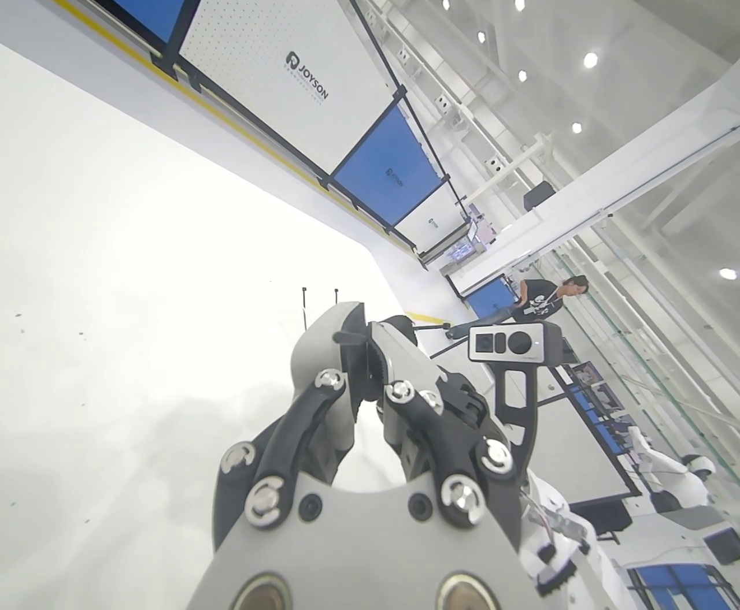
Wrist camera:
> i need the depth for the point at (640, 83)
7.9 ft
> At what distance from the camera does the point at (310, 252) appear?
1.6 ft
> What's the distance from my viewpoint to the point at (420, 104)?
13.3 ft
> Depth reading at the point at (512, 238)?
11.1 ft
